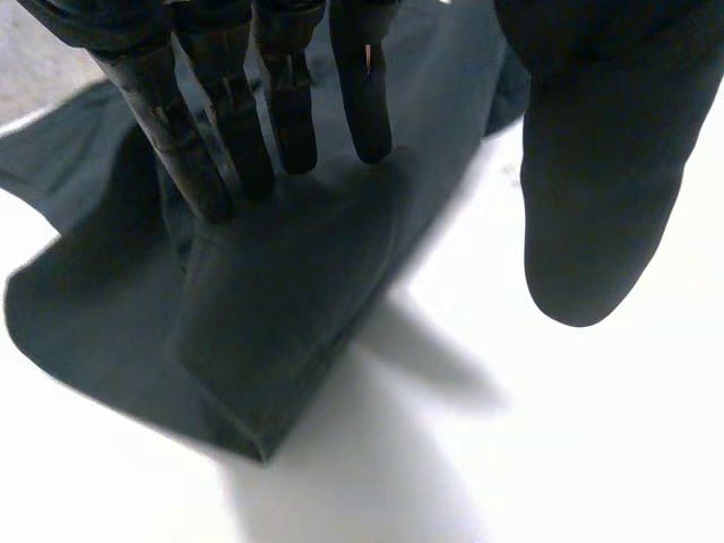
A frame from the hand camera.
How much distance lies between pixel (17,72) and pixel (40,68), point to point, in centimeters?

2.8 cm

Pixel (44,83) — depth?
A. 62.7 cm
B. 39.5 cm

A.

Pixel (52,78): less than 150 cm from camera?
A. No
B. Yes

B.

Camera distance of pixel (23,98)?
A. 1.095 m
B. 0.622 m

B.

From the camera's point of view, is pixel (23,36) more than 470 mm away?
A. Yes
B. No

A.

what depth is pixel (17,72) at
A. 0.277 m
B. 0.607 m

B.

